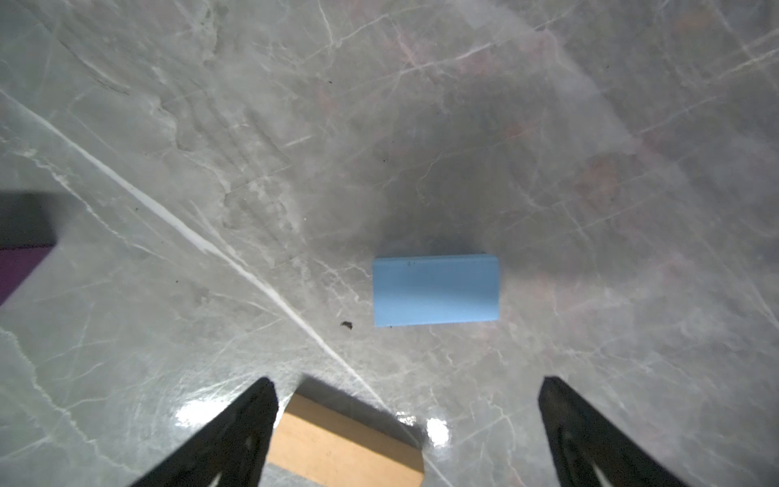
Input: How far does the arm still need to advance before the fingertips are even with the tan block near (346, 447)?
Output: around 1.5 centimetres
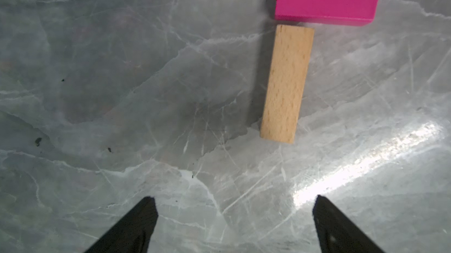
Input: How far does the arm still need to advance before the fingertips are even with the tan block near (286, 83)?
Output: around 5.7 centimetres
